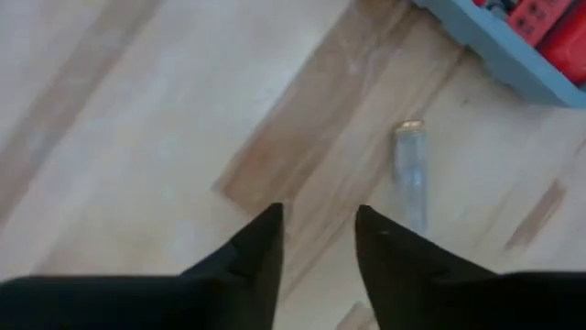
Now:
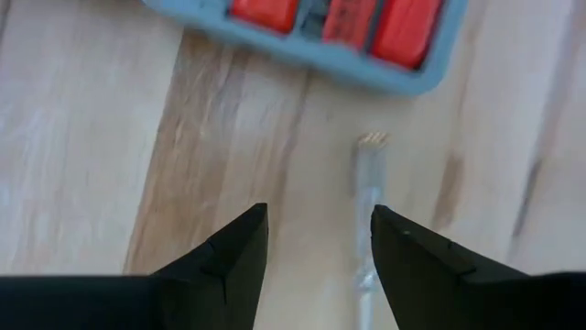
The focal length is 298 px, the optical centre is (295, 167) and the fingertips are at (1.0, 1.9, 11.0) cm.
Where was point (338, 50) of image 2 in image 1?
[518, 39]
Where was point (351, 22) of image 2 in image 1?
[535, 20]
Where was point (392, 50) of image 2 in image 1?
[567, 57]
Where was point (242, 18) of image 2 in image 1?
out of view
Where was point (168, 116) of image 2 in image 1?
[327, 45]
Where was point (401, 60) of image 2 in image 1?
[570, 70]
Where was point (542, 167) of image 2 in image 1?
out of view
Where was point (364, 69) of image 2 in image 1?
[536, 65]
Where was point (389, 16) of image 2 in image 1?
[575, 27]
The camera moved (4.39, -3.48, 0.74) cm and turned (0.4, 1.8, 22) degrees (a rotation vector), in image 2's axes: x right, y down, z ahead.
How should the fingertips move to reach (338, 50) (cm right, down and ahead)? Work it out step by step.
In image 1: (518, 39)
Lens distortion: small
With the camera's turn undone = (518, 39) rotated by (-0.4, -1.8, -22) degrees = (441, -27)
Parallax in x = 441 - 338 = 103 px
Pixels from centre = 441 - 295 = 146 px
Depth = (focal length × move right - pixels from centre × move ahead) / parallax = (298 × 4.39 - 146 × 0.74) / 103 = (1308.22 - 108.04) / 103 = 1200.18 / 103 = 11.7 cm
Right of the camera = (x - centre x) × depth / focal length = (338 - 295) × 11.7 / 298 = 1.7 cm
Down from the camera = (y - centre y) × depth / focal length = (50 - 167) × 11.7 / 298 = -4.6 cm
From the fingertips = (right, down, depth) - fingertips = (1.7, -4.6, 11.7) - (1.0, 1.9, 11.0) = (0.7, -6.5, 0.7) cm
Would the fingertips close on that exact spot? no
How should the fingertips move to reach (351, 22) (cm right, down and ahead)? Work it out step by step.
In image 1: (535, 20)
Lens distortion: small
With the camera's turn undone = (535, 20) rotated by (-0.4, -1.8, -22) degrees = (450, -50)
Parallax in x = 450 - 351 = 99 px
Pixels from centre = 450 - 295 = 155 px
Depth = (focal length × move right - pixels from centre × move ahead) / parallax = (298 × 4.39 - 155 × 0.74) / 99 = (1308.22 - 114.7) / 99 = 1193.52 / 99 = 12.1 cm
Right of the camera = (x - centre x) × depth / focal length = (351 - 295) × 12.1 / 298 = 2.3 cm
Down from the camera = (y - centre y) × depth / focal length = (22 - 167) × 12.1 / 298 = -5.9 cm
From the fingertips = (right, down, depth) - fingertips = (2.3, -5.9, 12.1) - (1.0, 1.9, 11.0) = (1.3, -7.8, 1.1) cm
Would the fingertips close on that exact spot? no
